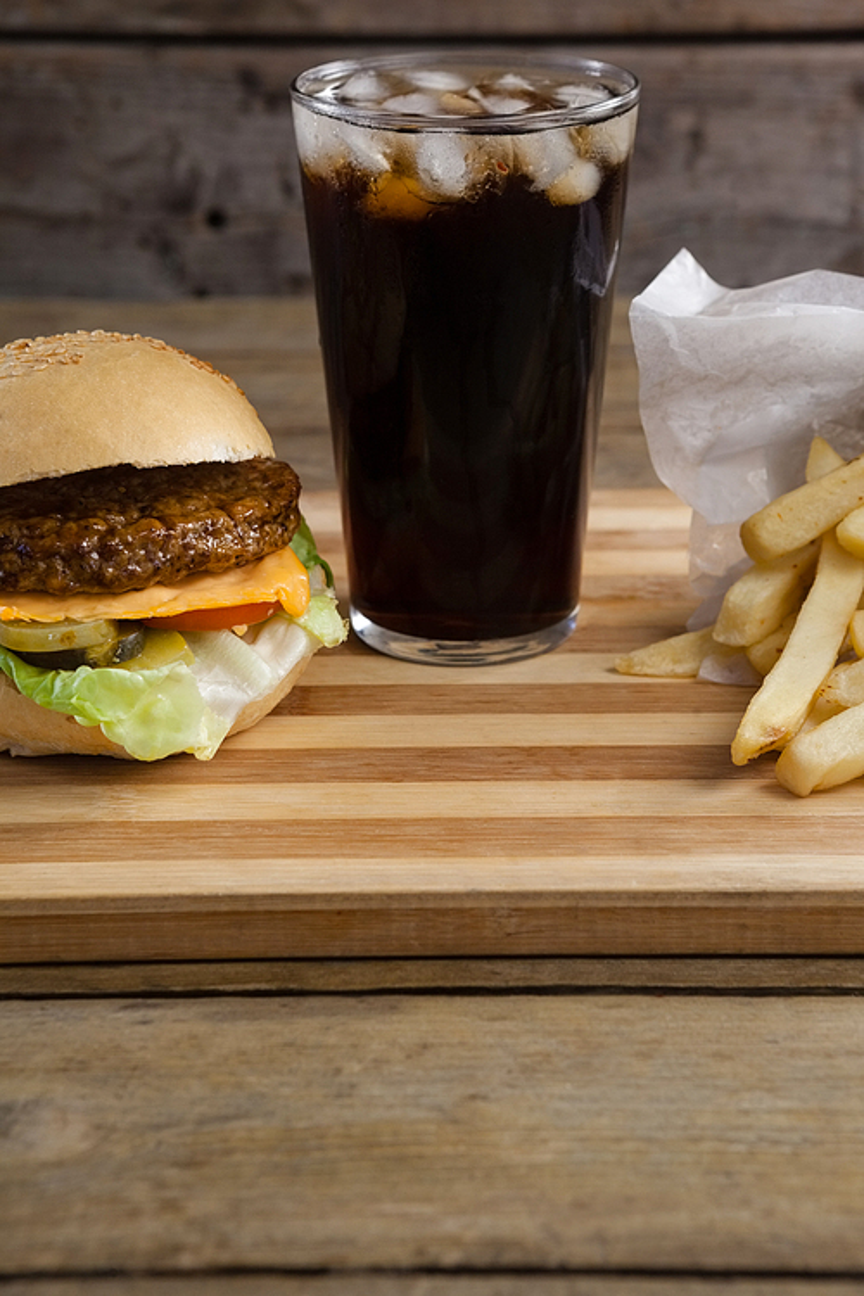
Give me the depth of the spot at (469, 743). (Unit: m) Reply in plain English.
The spot at (469, 743) has a depth from the camera of 0.511 m.

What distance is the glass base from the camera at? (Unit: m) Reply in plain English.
From the lens, the glass base is about 0.553 m away.

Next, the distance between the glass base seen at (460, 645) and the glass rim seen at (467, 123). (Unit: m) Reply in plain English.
Going straight from the glass base seen at (460, 645) to the glass rim seen at (467, 123) covers 0.141 m.

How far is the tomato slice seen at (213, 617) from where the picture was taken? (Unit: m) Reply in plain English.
In this image, the depth of the tomato slice seen at (213, 617) is roughly 0.506 m.

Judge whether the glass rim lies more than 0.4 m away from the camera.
yes

